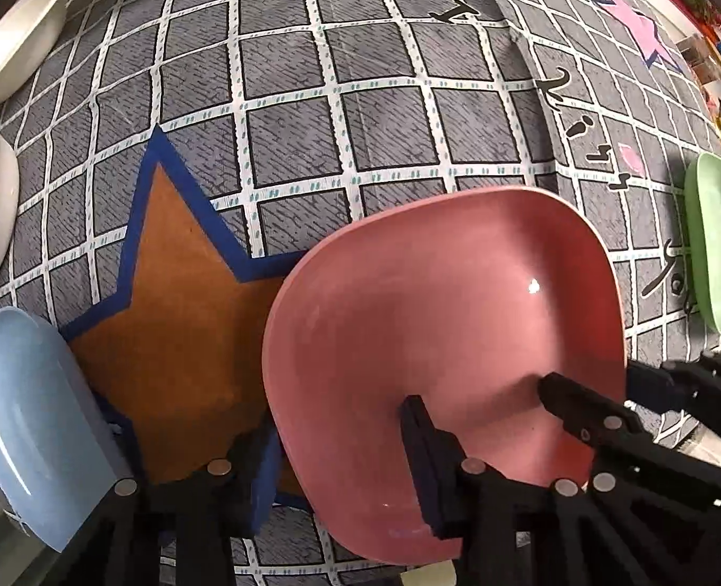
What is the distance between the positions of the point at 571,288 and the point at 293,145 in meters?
0.139

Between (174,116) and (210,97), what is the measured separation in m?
0.020

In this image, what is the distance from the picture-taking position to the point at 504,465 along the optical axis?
0.420 feet

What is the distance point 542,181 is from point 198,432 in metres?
0.204

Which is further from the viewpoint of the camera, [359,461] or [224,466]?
[359,461]

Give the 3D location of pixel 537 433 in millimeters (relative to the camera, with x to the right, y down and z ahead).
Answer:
(88, 66, 130)

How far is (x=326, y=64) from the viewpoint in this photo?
12.9 cm

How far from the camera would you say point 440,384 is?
0.126 metres

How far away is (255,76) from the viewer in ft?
0.414

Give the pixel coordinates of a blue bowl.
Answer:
[37, 423]

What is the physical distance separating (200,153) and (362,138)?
7.4 centimetres

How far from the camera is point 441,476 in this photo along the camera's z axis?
74 mm

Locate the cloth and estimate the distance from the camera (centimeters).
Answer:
(380, 122), 13.1 centimeters

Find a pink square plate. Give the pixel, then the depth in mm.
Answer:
(438, 333), 126 mm

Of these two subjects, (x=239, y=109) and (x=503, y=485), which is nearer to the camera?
(x=503, y=485)

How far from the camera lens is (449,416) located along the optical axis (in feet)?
0.415

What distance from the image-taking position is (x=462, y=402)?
127 mm

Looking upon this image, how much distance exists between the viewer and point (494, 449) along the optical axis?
0.420ft

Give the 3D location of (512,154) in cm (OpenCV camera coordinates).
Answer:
(7.4, -6.9, 13.6)
